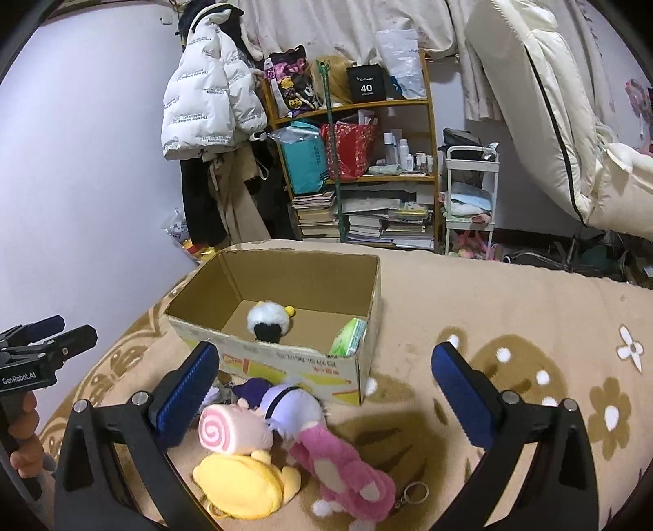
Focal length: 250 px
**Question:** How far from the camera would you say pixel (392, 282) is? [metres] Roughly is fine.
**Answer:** Approx. 0.43 metres

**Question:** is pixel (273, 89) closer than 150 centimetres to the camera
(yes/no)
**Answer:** Yes

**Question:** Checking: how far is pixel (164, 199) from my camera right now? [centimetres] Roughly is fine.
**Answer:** Approx. 111 centimetres

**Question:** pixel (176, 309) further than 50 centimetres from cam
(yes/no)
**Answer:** No

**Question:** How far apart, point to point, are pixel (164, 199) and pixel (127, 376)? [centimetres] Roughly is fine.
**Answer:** Approx. 109 centimetres

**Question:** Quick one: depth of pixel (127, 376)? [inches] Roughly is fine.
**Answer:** Approx. 13 inches

